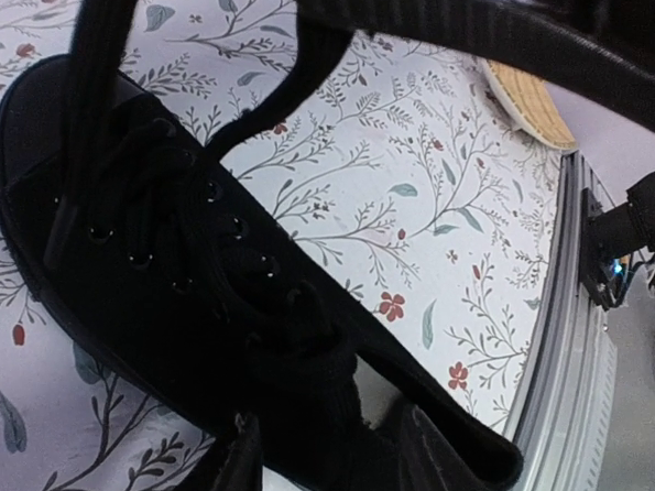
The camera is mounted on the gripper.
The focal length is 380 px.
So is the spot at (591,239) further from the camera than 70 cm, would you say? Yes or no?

no

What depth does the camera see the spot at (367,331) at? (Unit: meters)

Its depth is about 0.124 m.

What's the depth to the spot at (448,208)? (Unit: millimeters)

I'd estimate 263 mm.

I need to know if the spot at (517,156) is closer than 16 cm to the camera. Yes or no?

no

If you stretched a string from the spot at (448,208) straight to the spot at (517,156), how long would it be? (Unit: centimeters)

17.7 cm or so.

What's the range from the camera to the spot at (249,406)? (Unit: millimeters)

Roughly 109 mm.

